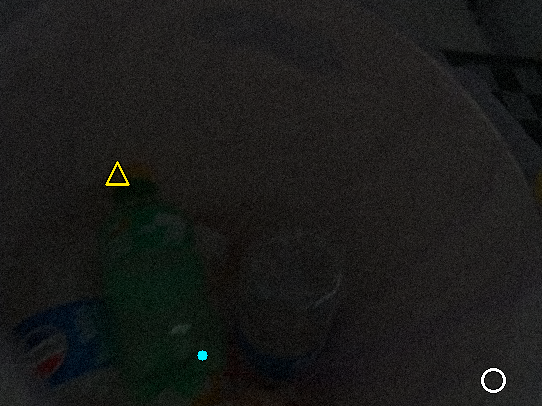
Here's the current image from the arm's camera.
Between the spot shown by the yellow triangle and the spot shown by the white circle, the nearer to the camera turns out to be the spot shown by the white circle.
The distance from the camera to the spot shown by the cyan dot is 34.6 cm.
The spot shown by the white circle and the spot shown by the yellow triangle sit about 26.1 cm from each other.
